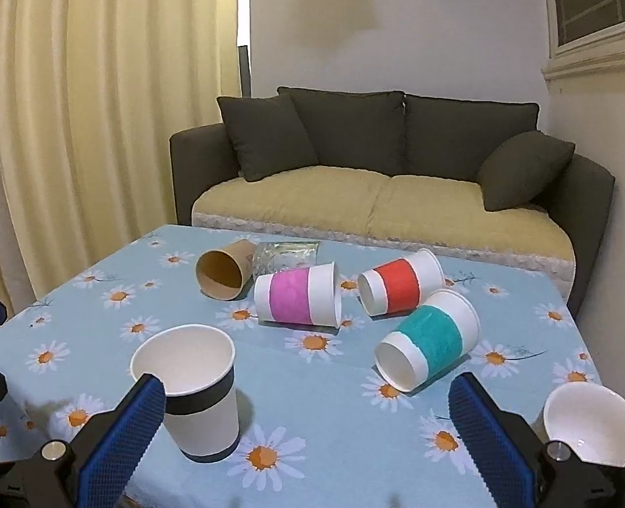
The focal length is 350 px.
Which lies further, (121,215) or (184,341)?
(121,215)

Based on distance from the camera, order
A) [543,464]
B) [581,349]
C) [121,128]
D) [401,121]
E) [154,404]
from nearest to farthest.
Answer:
[543,464]
[154,404]
[581,349]
[121,128]
[401,121]

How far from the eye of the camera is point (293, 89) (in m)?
1.39

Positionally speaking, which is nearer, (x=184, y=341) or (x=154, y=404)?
(x=154, y=404)

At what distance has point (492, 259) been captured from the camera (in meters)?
0.79

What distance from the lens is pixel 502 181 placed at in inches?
36.53

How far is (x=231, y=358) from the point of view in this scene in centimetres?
21.9

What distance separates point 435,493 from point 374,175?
3.808ft

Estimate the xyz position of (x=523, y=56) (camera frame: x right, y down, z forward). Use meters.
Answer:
(0.899, -0.863, 1.133)

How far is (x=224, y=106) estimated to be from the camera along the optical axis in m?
1.12

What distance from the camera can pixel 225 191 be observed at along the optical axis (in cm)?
109.9

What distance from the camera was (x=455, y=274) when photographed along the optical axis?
52.8 centimetres

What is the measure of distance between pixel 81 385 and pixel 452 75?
1.59m

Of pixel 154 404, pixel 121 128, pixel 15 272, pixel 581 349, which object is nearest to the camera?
pixel 154 404

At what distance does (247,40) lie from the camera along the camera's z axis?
155.8 centimetres

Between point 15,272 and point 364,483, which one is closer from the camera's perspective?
point 364,483

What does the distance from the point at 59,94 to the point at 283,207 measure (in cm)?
76.6

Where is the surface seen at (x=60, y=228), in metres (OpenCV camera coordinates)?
(-0.770, -0.093, 0.878)

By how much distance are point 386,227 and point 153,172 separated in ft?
2.99

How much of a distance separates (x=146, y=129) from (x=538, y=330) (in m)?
1.32

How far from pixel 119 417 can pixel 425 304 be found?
0.988 feet

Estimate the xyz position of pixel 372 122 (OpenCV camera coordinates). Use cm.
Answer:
(23.6, -51.8, 130.6)

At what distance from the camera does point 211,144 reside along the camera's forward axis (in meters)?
1.10
